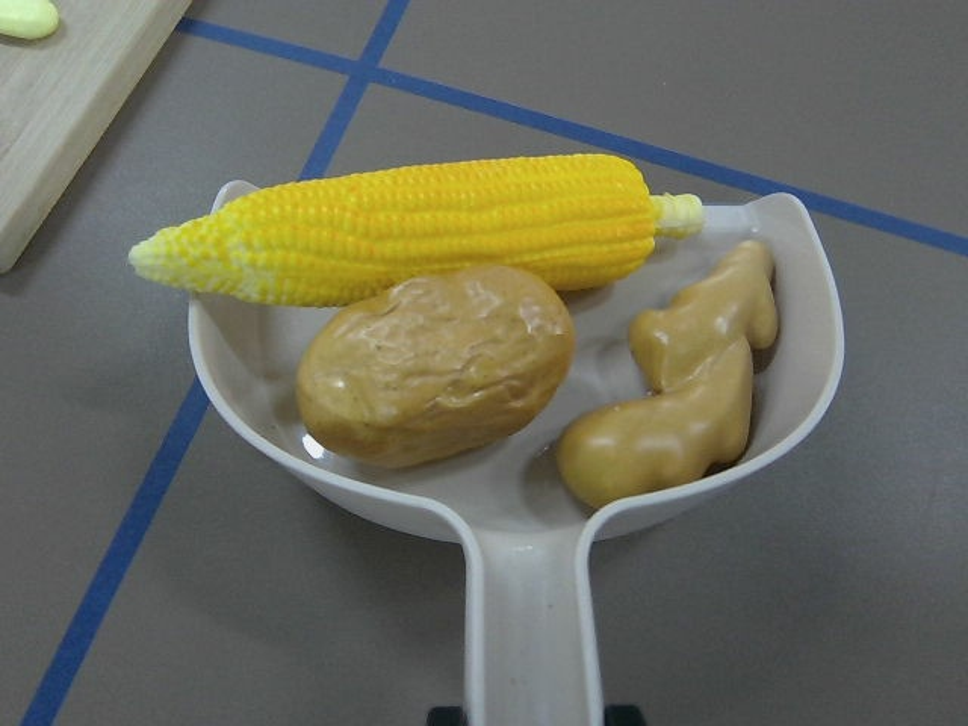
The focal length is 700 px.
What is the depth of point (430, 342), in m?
0.206
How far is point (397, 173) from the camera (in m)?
0.227
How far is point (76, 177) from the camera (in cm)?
30.8
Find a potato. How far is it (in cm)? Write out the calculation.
Pixel: (439, 366)
Opposite edges: (298, 406), (572, 325)
Apparent size = sqrt((572 - 298)**2 + (406 - 325)**2) = 286 px
Actual size ~ 8.6 cm
Depth = focal length * actual size / apparent size = 700 * 8.6 / 286 = 21.0 cm
